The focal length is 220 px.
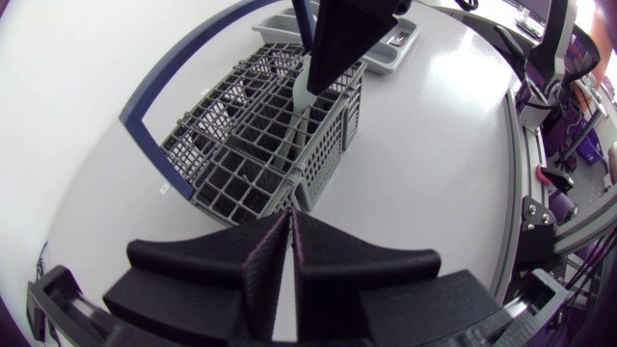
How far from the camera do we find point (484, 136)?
283mm

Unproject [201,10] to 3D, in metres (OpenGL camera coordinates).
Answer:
(-0.330, 0.499, -0.564)

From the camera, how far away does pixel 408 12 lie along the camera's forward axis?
0.575 meters

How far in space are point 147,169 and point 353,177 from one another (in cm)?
36.8

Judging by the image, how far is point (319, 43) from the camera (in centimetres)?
11.6

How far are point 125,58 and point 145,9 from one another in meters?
0.154

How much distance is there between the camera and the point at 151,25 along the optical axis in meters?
0.446

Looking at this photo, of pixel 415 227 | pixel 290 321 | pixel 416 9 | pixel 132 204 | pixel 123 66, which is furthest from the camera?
pixel 416 9

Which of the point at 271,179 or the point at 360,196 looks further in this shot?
the point at 360,196

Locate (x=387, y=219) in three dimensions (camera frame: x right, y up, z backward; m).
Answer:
(0.108, -0.076, -0.246)

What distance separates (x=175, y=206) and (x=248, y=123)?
0.207 metres

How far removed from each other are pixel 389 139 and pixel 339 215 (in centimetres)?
13.9

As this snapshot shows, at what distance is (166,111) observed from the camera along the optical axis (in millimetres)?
427

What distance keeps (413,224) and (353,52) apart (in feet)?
0.720

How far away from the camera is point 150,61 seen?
504mm

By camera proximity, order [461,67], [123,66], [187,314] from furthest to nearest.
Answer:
[123,66] > [461,67] > [187,314]

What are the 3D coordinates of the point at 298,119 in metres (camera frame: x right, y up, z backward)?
(-0.001, 0.034, -0.190)

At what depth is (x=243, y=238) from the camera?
6.2 centimetres

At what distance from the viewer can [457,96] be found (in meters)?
0.337

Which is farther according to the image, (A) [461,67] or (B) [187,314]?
(A) [461,67]

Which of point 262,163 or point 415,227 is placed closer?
point 262,163

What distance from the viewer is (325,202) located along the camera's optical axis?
270mm

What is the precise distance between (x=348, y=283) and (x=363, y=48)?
0.115 metres
